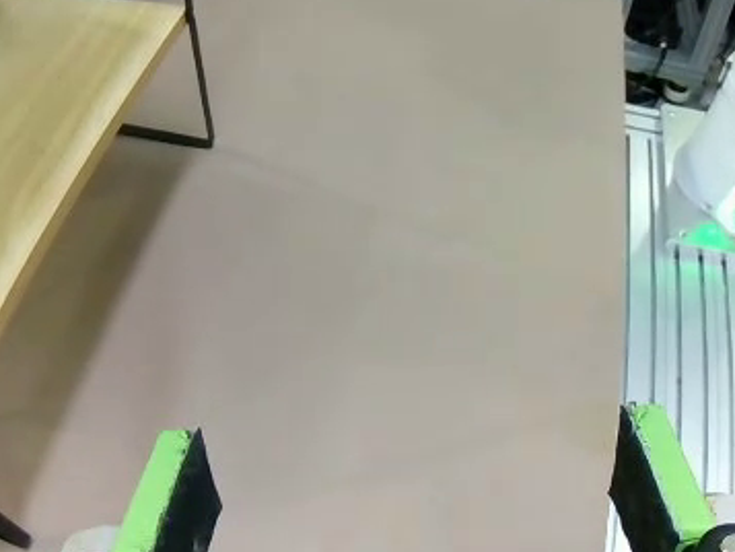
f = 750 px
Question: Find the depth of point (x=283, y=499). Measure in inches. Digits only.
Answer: 20.2

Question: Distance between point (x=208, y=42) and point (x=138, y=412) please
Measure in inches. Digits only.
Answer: 17.3

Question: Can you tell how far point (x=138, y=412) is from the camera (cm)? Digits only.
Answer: 54.5

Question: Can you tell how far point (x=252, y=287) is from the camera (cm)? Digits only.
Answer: 61.3

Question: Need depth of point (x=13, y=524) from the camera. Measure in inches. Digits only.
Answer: 18.0

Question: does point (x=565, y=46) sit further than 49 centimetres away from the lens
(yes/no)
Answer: Yes

